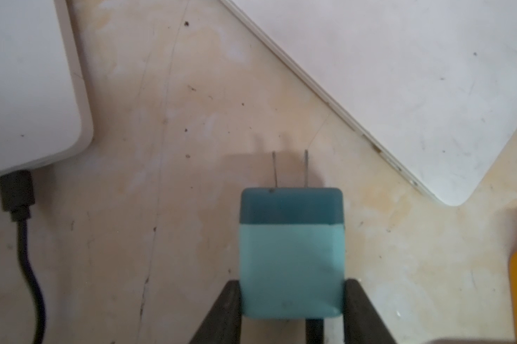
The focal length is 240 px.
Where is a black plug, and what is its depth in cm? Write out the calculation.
Pixel: (17, 189)
Edge pixels: (13, 172), (21, 220)
Size in the image = sqrt((21 - 13)^2 + (220 - 172)^2) = 49 px
Physical size ≈ 2.0 cm
Depth = focal length * physical size / size in the image = 240 * 2.0 / 49 = 9.8 cm
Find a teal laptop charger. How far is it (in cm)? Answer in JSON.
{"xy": [291, 254], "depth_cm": 8.8}
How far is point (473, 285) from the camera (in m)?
0.120
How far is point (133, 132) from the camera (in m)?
0.117
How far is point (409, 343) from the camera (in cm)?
11.3
